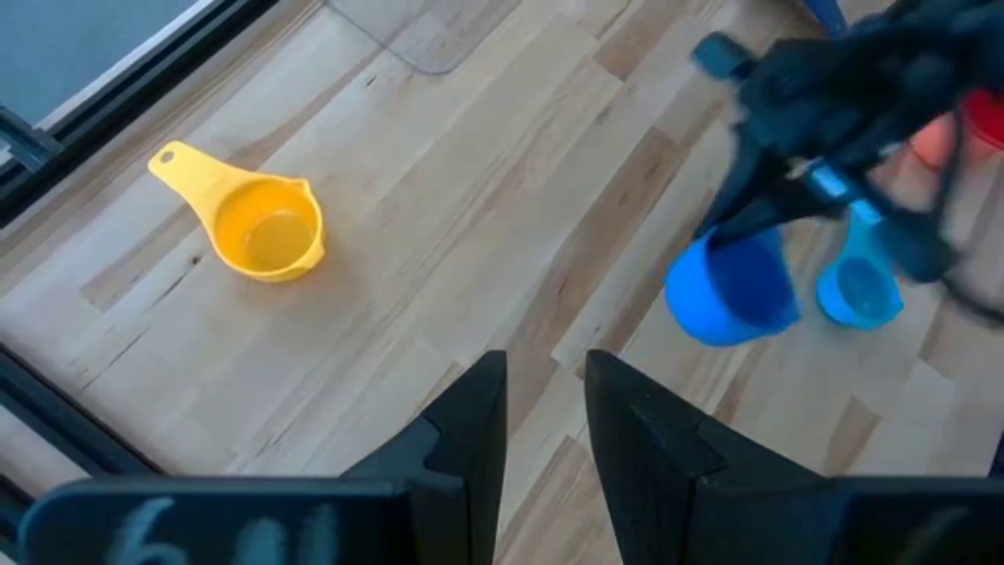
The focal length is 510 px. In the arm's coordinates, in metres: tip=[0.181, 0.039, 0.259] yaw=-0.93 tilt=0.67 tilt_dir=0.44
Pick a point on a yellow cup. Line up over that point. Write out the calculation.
Yellow cup: pixel (256, 209)
Going straight down, the gripper lands at: (460, 425)
Gap right in the image ≈ -0.155 m
Gap up in the image ≈ 0.149 m
Image right, in the arm's axes = (cos(yaw), sin(yaw)) = (cos(-0.93), sin(-0.93)) = (0.598, -0.802)
Image up, in the arm's axes = (-sin(yaw), cos(yaw)) = (0.802, 0.598)
Move = gap right × image right + gap up × image up = -0.155 × (0.598, -0.802) + 0.149 × (0.802, 0.598) = (0.027, 0.213) m
Goal = tip + move = (0.181, 0.039) + (0.027, 0.213) = (0.208, 0.252) m
Length of the move = √(0.027² + 0.213²) = 0.215 m
Lined up already (within 0.02 m)? 0.215 ≥ 0.02, so no
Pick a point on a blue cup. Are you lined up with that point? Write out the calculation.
Blue cup: pixel (730, 289)
Going straight down, the gripper lands at: (460, 425)
Gap right in the image ≈ 0.167 m
Gap up in the image ≈ 0.083 m
Image right, in the arm's axes = (cos(yaw), sin(yaw)) = (cos(-0.93), sin(-0.93)) = (0.598, -0.802)
Image up, in the arm's axes = (-sin(yaw), cos(yaw)) = (0.802, 0.598)
Move = gap right × image right + gap up × image up = 0.167 × (0.598, -0.802) + 0.083 × (0.802, 0.598) = (0.166, -0.084) m
Goal = tip + move = (0.181, 0.039) + (0.166, -0.084) = (0.347, -0.045) m
Length of the move = √(0.166² + (-0.084)²) = 0.186 m
Lined up (within 0.02 m)? 0.186 ≥ 0.02, so no
